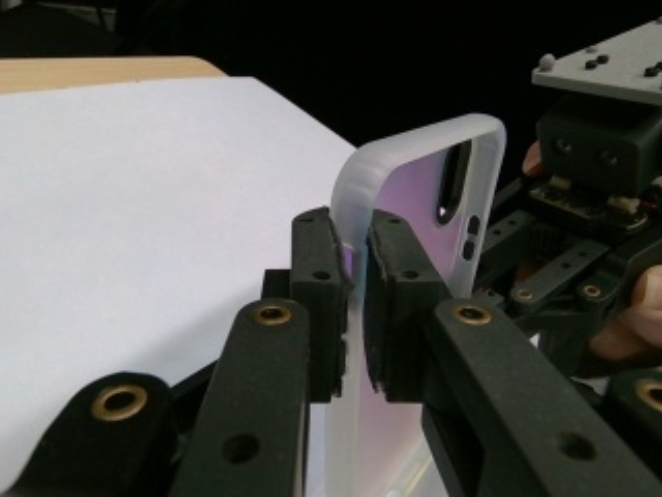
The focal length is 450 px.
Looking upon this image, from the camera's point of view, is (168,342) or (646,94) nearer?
(646,94)

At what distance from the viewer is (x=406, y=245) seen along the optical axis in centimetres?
9.1

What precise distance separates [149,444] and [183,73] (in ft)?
1.968

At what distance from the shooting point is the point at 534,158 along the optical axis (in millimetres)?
226

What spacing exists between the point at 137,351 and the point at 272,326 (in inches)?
8.11

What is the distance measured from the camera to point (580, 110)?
0.583 feet

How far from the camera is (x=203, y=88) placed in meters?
0.521

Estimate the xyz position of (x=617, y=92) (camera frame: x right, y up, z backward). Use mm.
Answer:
(100, 55, -159)

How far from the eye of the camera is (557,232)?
0.647ft

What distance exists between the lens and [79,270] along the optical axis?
0.880 ft

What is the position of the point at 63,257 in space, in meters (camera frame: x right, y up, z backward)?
(-0.165, -0.006, -0.270)

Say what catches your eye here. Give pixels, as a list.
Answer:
- case (402, 187)

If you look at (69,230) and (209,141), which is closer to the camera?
(69,230)

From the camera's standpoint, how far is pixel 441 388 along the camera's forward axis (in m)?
0.073

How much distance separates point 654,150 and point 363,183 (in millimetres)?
129

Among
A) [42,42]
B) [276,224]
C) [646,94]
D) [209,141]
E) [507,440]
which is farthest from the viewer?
[42,42]

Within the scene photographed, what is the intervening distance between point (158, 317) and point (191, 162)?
18.0 cm

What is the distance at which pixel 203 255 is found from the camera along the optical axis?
1.058ft
